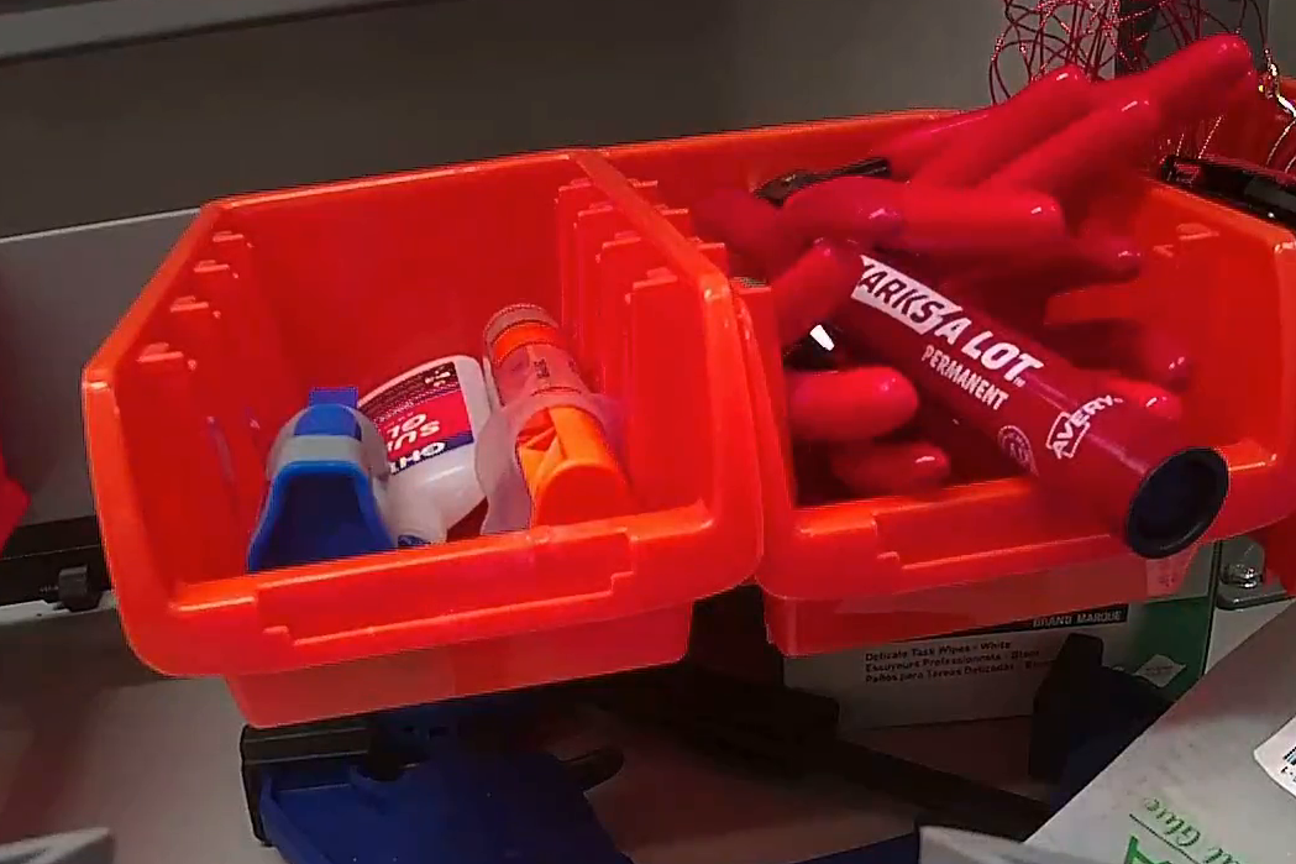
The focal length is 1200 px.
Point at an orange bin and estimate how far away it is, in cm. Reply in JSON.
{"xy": [299, 292], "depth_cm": 31.9}
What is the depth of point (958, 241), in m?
0.215
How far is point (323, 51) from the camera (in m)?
0.439
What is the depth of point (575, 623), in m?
0.197
